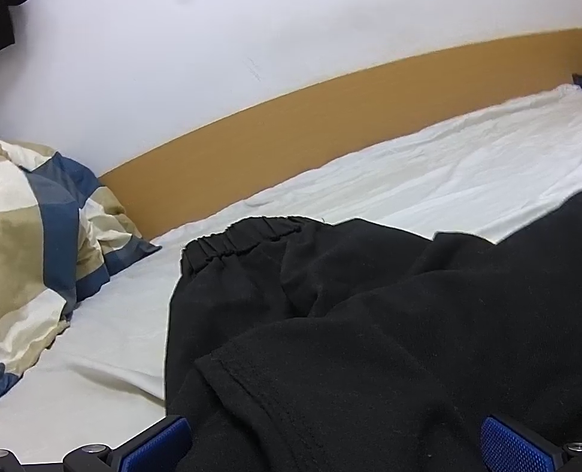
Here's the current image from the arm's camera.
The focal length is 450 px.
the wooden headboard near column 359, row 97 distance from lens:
114.1cm
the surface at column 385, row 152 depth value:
106.1cm
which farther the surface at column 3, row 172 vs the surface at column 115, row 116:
The surface at column 115, row 116
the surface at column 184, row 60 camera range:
110.2cm
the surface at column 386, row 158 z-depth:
100.1cm
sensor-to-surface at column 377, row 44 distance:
112.5cm
